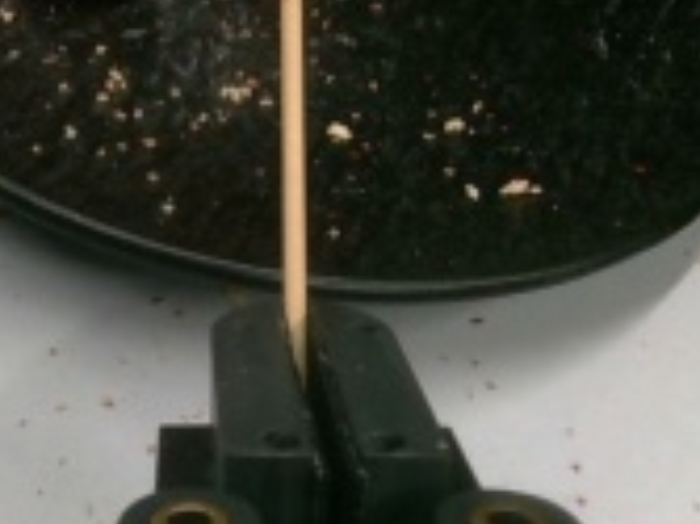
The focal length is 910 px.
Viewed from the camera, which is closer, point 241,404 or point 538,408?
point 241,404

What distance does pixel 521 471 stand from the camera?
155mm

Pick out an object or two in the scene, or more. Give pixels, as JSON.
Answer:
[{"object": "thin wooden skewer", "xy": [287, 77]}]

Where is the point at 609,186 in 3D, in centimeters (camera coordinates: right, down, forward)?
(4.6, -1.3, 17.6)

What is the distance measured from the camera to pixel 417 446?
76 mm

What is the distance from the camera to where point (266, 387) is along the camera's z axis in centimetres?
8.5

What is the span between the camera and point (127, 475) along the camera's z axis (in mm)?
134

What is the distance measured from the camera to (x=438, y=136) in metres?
0.18

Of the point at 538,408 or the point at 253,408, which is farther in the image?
the point at 538,408

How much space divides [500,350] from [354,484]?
0.325 ft

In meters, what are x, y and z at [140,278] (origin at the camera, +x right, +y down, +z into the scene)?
(-0.037, 0.003, 0.158)

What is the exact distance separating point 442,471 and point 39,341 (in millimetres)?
91

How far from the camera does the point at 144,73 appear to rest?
175mm

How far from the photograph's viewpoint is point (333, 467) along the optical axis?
81mm

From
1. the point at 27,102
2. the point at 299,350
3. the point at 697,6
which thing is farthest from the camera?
the point at 697,6

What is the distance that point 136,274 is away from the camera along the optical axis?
15.8cm

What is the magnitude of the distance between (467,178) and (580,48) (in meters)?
0.06

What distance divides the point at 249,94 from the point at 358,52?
0.03 meters
